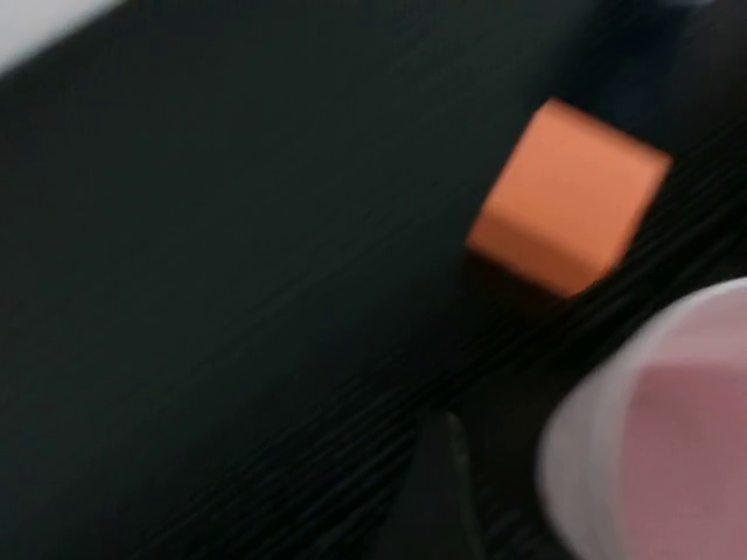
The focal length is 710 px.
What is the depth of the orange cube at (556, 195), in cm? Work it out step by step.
Physical span ≈ 4.4 cm
Edge pixels: (504, 167), (631, 236)
Span in pixels = sqrt((631 - 504)^2 + (236 - 167)^2) = 145 px
Depth = focal length * physical span / span in pixels = 710 * 4.4 / 145 = 21.5 cm
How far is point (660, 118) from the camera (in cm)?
27.0
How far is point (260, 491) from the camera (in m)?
0.224
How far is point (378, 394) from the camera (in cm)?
23.4
